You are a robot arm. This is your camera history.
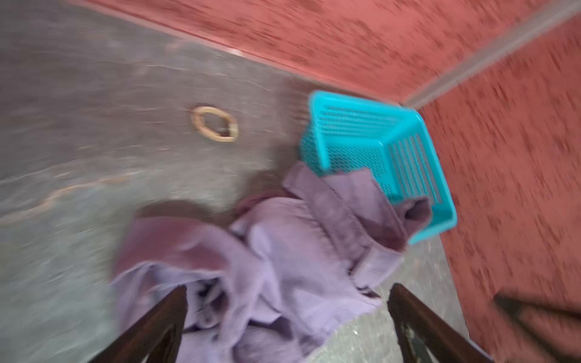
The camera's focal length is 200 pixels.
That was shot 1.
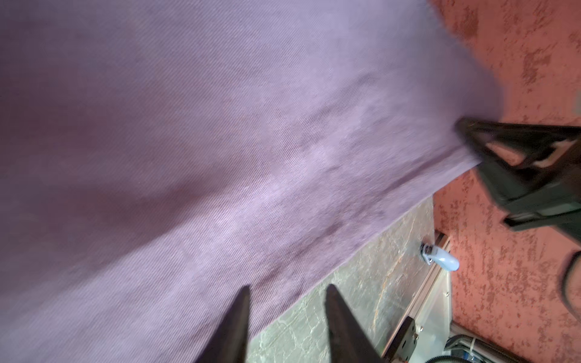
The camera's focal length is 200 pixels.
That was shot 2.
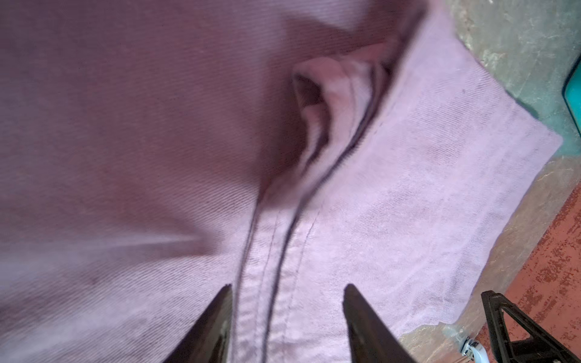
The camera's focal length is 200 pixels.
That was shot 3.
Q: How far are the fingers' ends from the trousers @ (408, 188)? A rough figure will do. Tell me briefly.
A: About 4 in.
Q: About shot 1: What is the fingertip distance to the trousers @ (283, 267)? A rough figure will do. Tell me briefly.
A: That's about 7 in.
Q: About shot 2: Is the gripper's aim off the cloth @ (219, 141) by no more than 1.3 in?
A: No.
